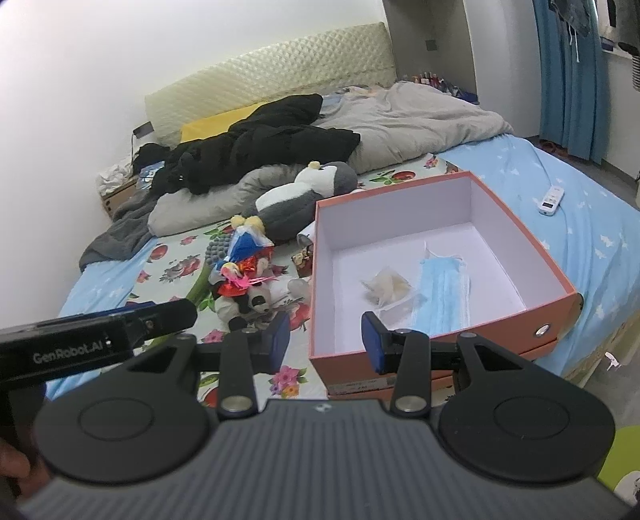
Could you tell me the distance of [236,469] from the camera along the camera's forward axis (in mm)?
38

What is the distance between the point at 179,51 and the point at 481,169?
83.25 inches

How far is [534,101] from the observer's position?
1.728 meters

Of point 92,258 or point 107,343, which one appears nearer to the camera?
point 107,343

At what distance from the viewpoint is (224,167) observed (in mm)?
890

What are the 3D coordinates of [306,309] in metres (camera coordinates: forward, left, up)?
(0.511, 0.034, -0.108)

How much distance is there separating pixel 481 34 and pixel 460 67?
0.334 meters

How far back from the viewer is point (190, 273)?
0.684 meters

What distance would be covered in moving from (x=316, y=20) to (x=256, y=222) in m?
1.902

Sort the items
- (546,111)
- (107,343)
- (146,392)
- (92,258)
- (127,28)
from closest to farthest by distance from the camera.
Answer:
(146,392), (107,343), (92,258), (127,28), (546,111)

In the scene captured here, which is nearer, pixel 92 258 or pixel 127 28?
pixel 92 258

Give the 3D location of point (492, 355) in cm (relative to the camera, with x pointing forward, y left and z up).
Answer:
(7.4, -4.9, -3.2)

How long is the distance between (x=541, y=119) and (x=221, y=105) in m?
2.527

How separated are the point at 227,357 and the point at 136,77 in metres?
2.468

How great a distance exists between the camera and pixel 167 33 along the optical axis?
1.512m

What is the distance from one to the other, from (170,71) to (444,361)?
238.9cm

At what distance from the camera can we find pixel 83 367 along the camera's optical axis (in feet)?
0.271

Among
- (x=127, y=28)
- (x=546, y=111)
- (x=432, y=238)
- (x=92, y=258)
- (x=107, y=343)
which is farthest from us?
(x=546, y=111)

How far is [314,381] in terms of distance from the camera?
1.271 feet

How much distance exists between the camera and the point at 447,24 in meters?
1.538

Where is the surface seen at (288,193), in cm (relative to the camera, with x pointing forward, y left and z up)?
(65.8, 8.4, 12.1)

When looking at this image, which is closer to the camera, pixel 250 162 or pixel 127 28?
pixel 250 162

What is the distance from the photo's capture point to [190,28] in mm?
1540
